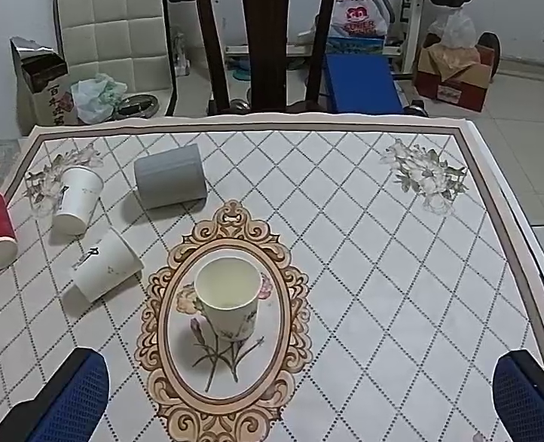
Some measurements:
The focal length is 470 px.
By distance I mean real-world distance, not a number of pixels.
Point column 469, row 299 lies at a distance from point column 77, row 270 of about 517 millimeters.
The distance from the camera to point column 501, row 53 is 2507 millimeters.
Looking at point column 77, row 214 and point column 136, row 9, the camera sits closer to point column 77, row 214.
The camera sees point column 77, row 270 at a depth of 559 millimeters.
